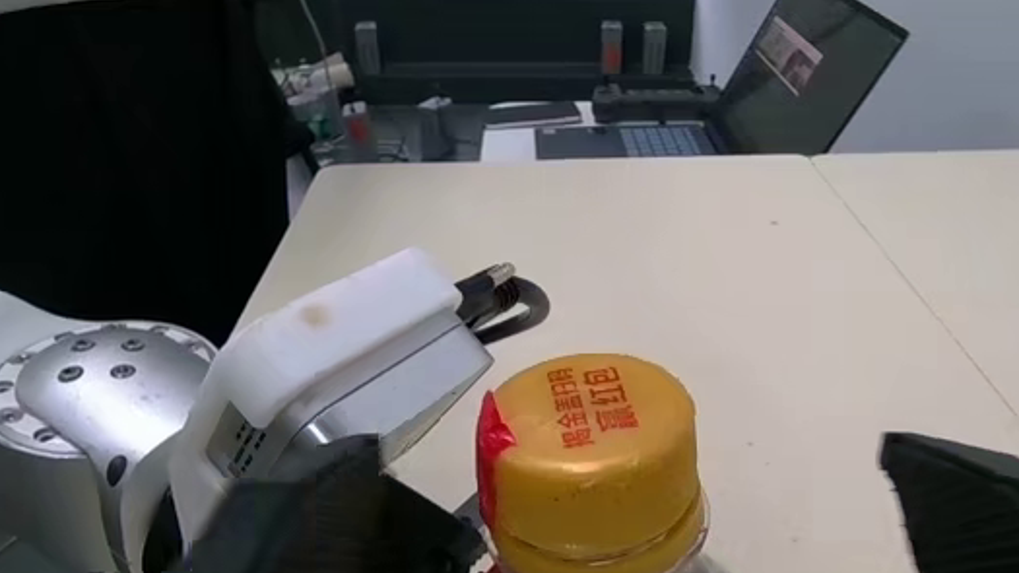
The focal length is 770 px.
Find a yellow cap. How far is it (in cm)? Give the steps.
Pixel: (589, 451)
Opposite edges: (481, 485), (695, 463)
Span in pixels = sqrt((695 - 481)^2 + (485 - 463)^2) = 215 px
Physical span: about 2.6 cm
Depth = focal length * physical span / span in pixels = 770 * 2.6 / 215 = 9.3 cm
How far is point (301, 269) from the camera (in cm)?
50.2
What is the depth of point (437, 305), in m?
0.135
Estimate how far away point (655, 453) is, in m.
0.090
